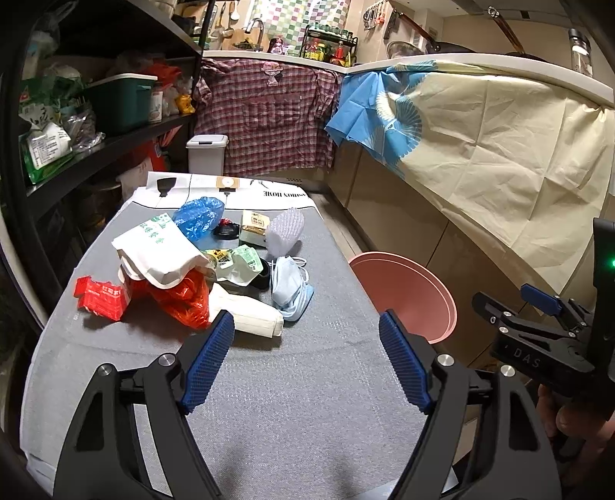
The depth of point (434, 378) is 0.064 m.
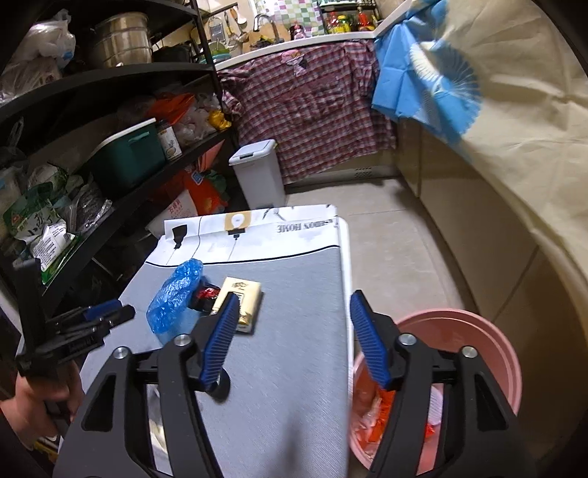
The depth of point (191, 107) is 0.860 m.
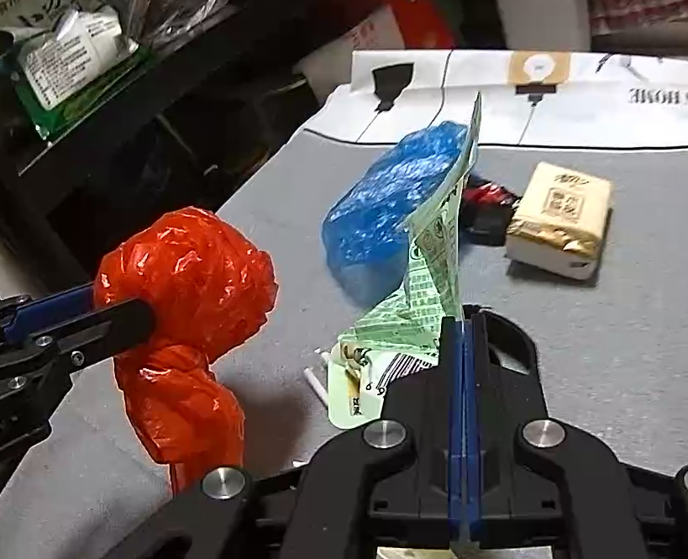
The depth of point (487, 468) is 0.072 m.
